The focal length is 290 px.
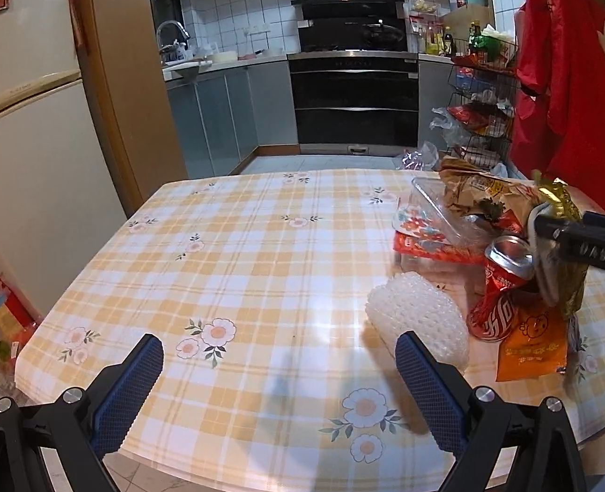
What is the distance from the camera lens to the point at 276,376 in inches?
9.75

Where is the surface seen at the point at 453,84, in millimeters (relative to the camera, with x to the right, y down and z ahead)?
(881, -916, 1295)

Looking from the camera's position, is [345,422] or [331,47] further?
[331,47]

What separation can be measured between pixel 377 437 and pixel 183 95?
56.68 inches

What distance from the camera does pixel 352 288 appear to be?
0.332m

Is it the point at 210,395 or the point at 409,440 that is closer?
the point at 409,440

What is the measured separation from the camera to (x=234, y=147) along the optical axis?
5.795ft

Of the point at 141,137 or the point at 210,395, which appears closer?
the point at 210,395

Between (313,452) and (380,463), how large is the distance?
0.055 meters

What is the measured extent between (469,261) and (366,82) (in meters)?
1.852

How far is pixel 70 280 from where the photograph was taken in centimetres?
66.5

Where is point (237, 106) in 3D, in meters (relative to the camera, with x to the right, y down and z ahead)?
(-0.419, -0.936, 1.727)

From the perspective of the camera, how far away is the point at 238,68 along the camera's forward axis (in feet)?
5.455

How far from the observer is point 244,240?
43.0 cm

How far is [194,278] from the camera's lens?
366mm

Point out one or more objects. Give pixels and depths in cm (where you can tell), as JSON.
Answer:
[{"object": "crushed red soda can", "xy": [499, 297], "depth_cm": 22.4}, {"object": "oven", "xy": [354, 95], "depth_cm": 180.9}, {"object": "orange packet", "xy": [532, 353]}, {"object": "clear plastic tray", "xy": [443, 217]}, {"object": "yellow checked table", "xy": [242, 269], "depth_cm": 37.5}, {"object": "white bubble-wrap roll", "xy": [417, 320], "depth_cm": 23.0}]

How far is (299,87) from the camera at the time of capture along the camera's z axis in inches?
72.32

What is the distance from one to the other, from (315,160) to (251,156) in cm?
48.0
